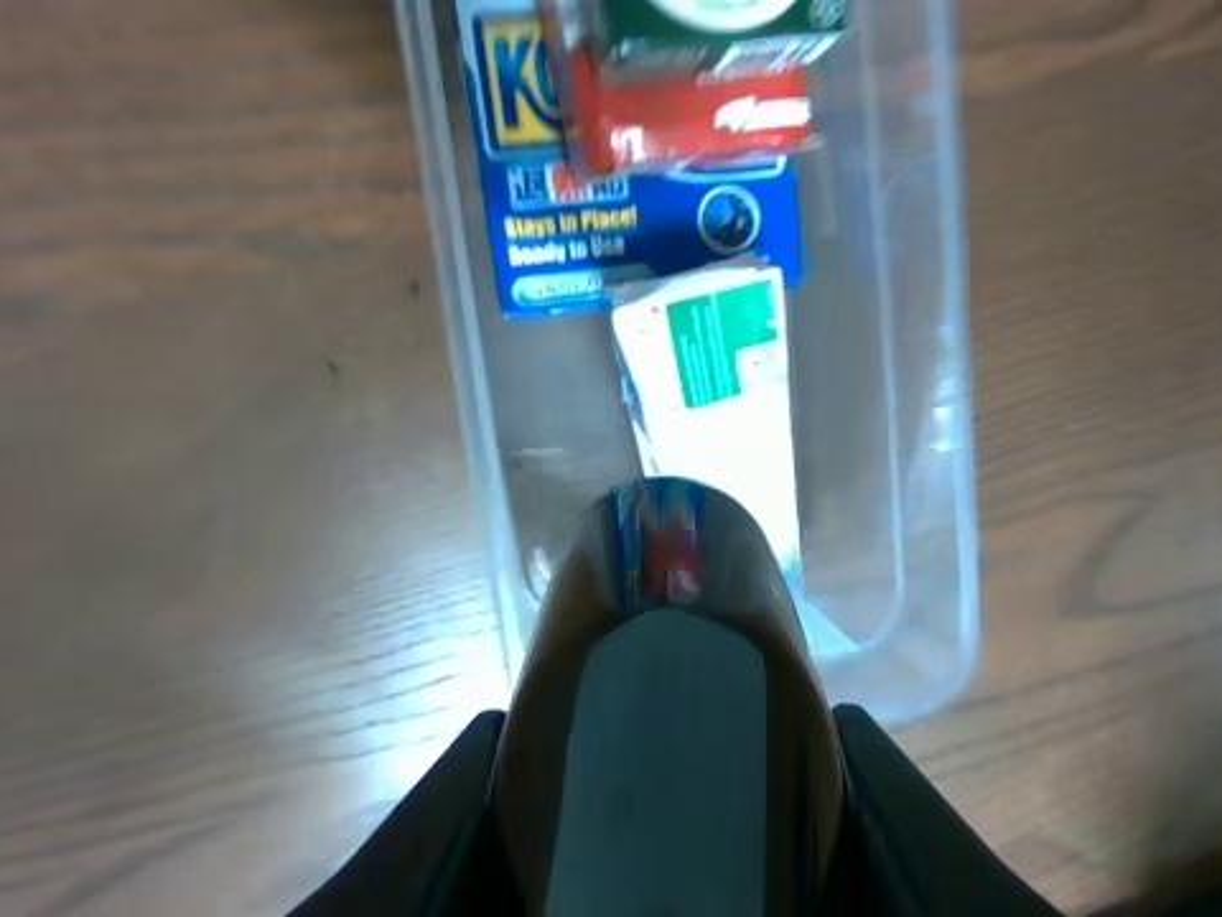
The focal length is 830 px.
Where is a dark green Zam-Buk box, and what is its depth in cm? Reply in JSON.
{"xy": [721, 36], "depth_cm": 20.0}
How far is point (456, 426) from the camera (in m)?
0.291
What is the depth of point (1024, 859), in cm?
37.5
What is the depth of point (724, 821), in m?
0.067
